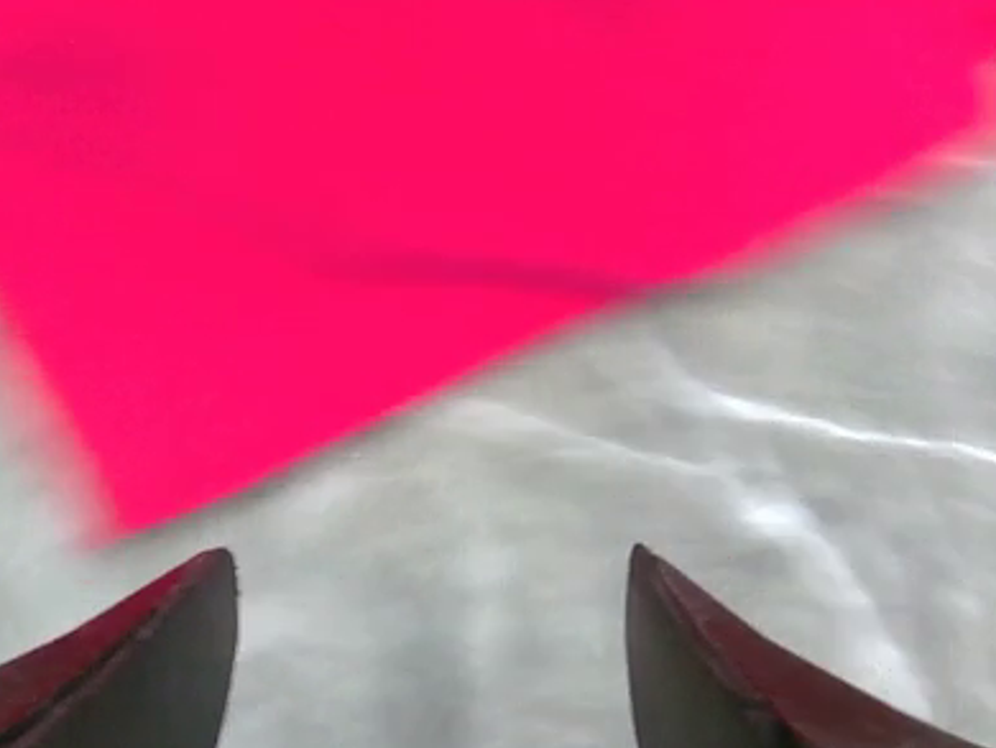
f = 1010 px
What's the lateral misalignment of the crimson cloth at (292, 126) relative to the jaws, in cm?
Left: 3.3 centimeters.

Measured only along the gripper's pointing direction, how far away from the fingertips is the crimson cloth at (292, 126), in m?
Approx. 0.117 meters.

